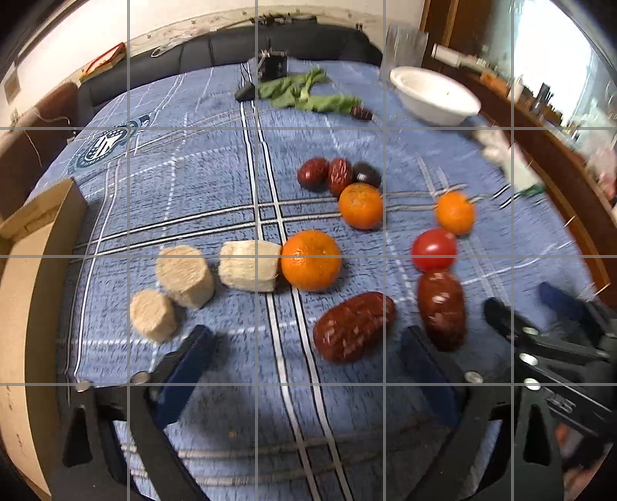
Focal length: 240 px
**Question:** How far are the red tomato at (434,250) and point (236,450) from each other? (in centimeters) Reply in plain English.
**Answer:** Between the red tomato at (434,250) and point (236,450), the distance is 15.3 centimeters.

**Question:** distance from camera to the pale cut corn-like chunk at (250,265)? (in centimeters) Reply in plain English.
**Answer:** The pale cut corn-like chunk at (250,265) lies at roughly 11.4 centimeters from the camera.

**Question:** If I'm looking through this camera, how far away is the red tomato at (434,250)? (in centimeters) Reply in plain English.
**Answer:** The red tomato at (434,250) lies at roughly 12.7 centimeters from the camera.

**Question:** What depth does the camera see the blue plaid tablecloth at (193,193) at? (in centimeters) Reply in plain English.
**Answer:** From the lens, the blue plaid tablecloth at (193,193) is about 17.1 centimeters away.

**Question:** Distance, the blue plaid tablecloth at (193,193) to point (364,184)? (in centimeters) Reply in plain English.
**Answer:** In the real scene, the blue plaid tablecloth at (193,193) and point (364,184) are separated by 13.2 centimeters, point to point.

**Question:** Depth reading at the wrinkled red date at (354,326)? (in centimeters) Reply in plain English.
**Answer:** From where the picture was taken, the wrinkled red date at (354,326) is about 10.0 centimeters away.

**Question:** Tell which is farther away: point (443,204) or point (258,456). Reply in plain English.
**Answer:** Checking point (443,204) against point (258,456), the farther from the camera turns out to be point (443,204).

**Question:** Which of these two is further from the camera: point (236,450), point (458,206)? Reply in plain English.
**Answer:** Between point (236,450) and point (458,206), the object deeper in the scene is point (458,206).

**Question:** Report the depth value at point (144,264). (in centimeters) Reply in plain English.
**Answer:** From the lens, point (144,264) is about 13.4 centimeters away.

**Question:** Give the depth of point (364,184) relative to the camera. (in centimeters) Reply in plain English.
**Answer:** Point (364,184) sits 15.2 centimeters from the camera.

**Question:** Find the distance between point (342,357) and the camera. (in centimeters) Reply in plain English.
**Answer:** Seen from the camera, point (342,357) lies at a depth of 9.8 centimeters.

